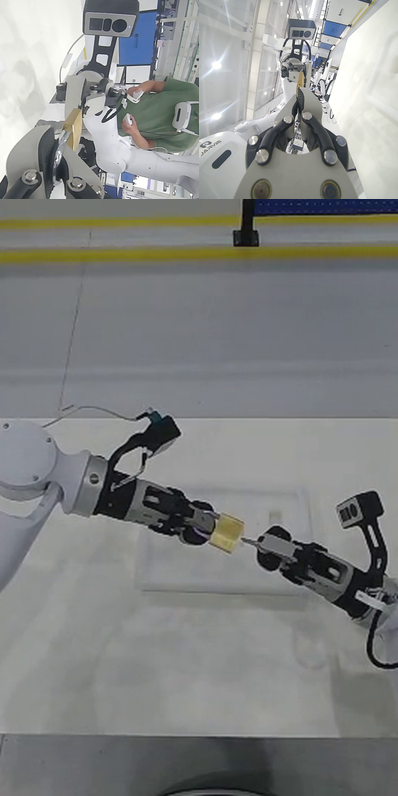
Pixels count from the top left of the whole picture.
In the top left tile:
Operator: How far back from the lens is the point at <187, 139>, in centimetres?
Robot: I'd say 107.0 centimetres.
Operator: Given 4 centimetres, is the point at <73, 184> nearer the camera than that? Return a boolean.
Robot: False
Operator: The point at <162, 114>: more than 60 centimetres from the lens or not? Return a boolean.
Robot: True
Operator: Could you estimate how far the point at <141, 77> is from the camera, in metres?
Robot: That's 3.760 metres.
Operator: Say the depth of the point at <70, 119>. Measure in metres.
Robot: The camera is 0.133 metres from the point at <70, 119>.
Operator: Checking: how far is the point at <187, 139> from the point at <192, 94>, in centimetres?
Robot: Best guess: 25.3 centimetres.
